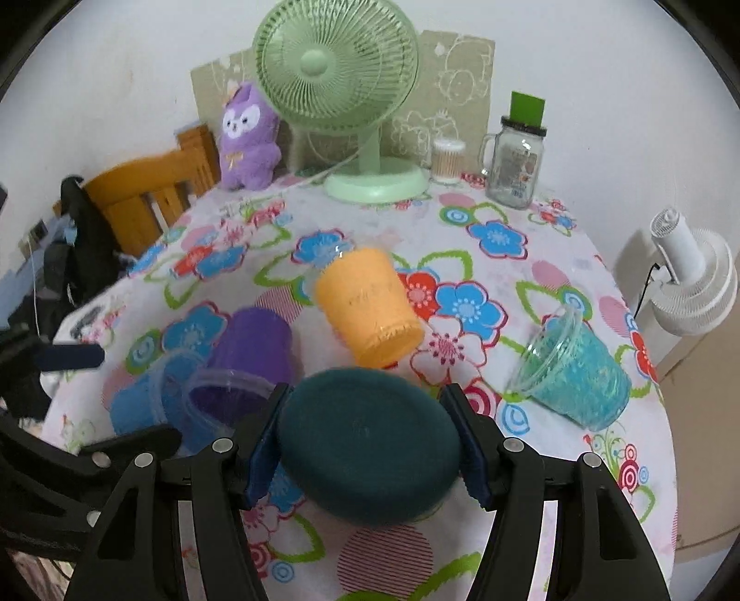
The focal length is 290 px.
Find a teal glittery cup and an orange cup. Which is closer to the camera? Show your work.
Teal glittery cup: at (569, 370), depth ≈ 14.3 cm
Orange cup: at (360, 295), depth ≈ 19.0 cm
Comparison: 14.3 < 19.0
Closer to the camera: teal glittery cup
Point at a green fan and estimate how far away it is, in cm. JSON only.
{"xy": [319, 74], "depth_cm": 22.6}
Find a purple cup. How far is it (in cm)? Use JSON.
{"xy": [250, 355], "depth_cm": 15.8}
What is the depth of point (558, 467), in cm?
6.3
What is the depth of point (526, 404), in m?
0.188
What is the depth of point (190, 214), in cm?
43.0
